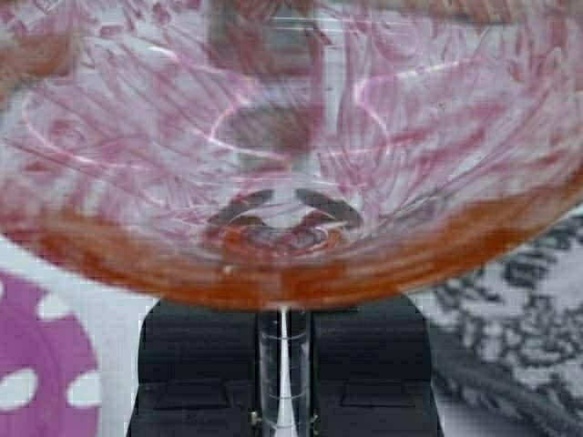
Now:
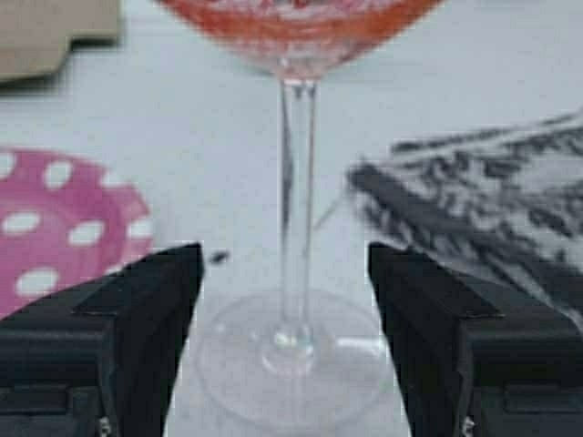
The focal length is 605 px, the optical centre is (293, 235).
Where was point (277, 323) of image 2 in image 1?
out of view
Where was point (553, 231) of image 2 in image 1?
out of view
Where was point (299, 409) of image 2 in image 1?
out of view
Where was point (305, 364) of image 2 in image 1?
out of view
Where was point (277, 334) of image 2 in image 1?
out of view
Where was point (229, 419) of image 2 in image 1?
out of view
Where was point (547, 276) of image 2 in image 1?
out of view
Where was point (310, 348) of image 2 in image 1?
out of view
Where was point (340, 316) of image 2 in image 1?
out of view
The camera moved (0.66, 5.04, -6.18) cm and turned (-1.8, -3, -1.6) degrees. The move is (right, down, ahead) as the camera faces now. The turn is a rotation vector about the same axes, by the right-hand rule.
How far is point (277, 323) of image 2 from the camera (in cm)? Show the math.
Same point in image 1: out of view, so can't triangulate
Depth ≈ 21.0 cm
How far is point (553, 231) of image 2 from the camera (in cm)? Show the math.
Same point in image 1: out of view, so can't triangulate
Depth ≈ 25.7 cm
